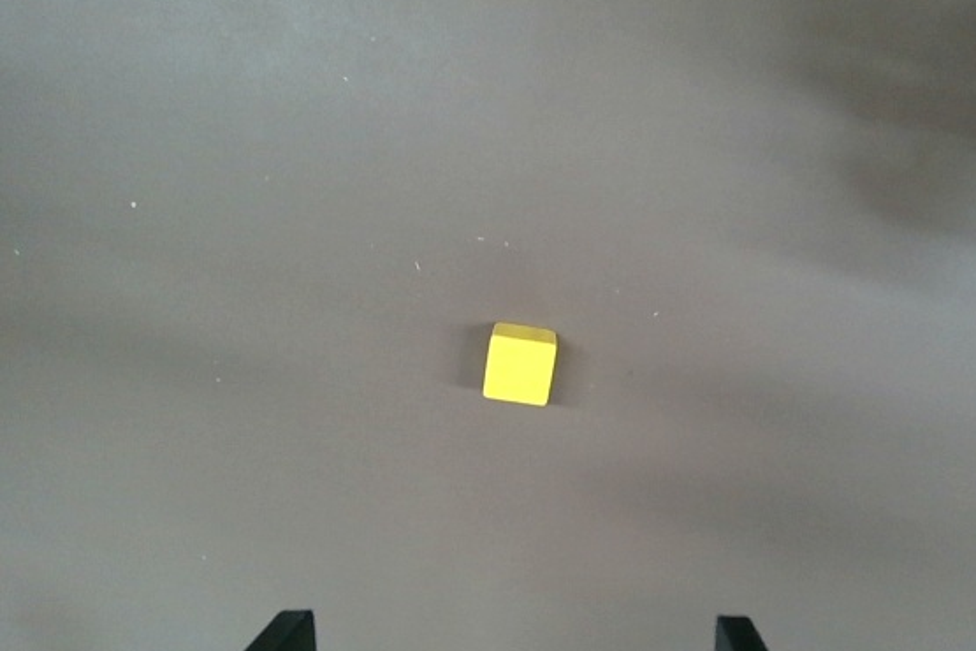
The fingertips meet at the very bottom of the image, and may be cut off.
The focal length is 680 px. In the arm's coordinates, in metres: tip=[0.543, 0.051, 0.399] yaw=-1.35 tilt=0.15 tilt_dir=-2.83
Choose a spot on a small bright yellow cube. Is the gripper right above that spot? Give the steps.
Small bright yellow cube: at (521, 351)
Spot straight below the gripper: (541, 337)
Offset right in the picture ~ -0.014 m
Offset up in the picture ~ -0.008 m
Picture right, in the arm's axes = (cos(yaw), sin(yaw)) = (cos(-1.35), sin(-1.35)) = (0.219, -0.976)
Picture up, in the arm's axes = (-sin(yaw), cos(yaw)) = (0.976, 0.219)
Move = offset right * picture right + offset up * picture up = -0.014 * (0.219, -0.976) + (-0.008) * (0.976, 0.219) = (-0.011, 0.012) m
New position = tip + move = (0.543, 0.051) + (-0.011, 0.012) = (0.532, 0.063) m
Distance to move = sqrt((-0.011)**2 + 0.012**2) = 0.016 m
Lined up (within 0.02 m)? 0.016 < 0.02, so yes
